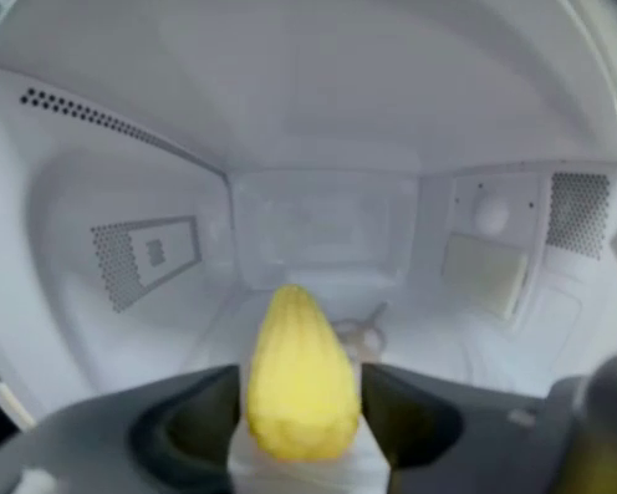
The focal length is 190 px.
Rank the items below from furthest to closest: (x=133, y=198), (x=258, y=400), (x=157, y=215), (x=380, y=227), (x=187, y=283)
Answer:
(x=380, y=227)
(x=187, y=283)
(x=157, y=215)
(x=133, y=198)
(x=258, y=400)

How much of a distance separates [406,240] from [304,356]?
0.280 m

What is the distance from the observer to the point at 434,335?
16.4 centimetres

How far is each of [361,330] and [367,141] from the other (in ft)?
0.625

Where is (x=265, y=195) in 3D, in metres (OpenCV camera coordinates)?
(-0.061, -0.075, 0.267)

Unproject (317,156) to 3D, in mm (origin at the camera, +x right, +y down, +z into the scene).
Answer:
(11, -107, 214)

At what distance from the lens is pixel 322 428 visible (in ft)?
0.154

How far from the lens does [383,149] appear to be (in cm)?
18.8

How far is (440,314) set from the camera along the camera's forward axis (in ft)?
0.644

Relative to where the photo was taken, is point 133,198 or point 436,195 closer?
point 133,198

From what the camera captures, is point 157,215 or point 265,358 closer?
point 265,358

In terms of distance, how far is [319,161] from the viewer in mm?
230

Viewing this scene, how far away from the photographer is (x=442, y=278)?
21.9cm

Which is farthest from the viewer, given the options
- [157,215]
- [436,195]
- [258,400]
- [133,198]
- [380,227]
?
[380,227]

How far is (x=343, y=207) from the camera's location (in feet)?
0.925

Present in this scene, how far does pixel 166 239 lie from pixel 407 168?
0.295 m

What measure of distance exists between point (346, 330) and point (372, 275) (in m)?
0.147

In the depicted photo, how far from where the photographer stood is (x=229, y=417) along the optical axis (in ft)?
0.193

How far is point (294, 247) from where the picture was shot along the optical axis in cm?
28.8

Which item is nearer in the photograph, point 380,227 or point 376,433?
point 376,433

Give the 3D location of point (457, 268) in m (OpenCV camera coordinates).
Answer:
(0.180, 0.020, 0.195)

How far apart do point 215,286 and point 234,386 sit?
17.9cm

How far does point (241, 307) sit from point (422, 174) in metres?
0.319
